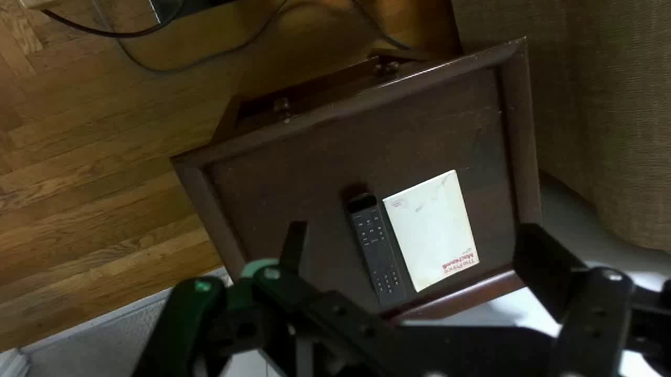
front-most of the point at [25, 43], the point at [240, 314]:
point at [240, 314]
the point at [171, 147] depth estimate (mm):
1162
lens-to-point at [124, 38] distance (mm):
1034
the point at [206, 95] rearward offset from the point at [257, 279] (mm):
1011
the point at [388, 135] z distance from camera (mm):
565
